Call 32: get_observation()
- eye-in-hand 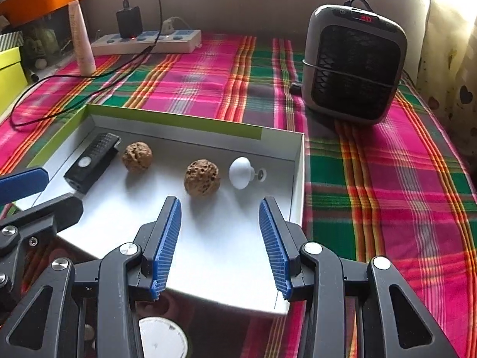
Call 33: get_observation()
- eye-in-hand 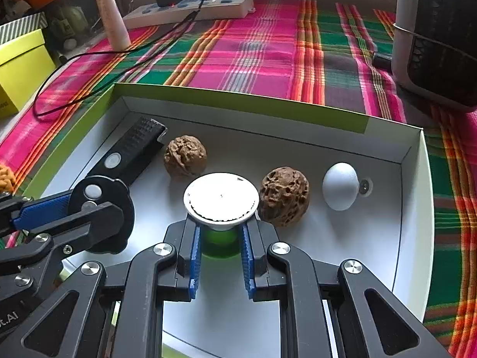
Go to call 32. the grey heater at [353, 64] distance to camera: 21.2 cm
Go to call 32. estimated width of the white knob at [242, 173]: 2.2 cm
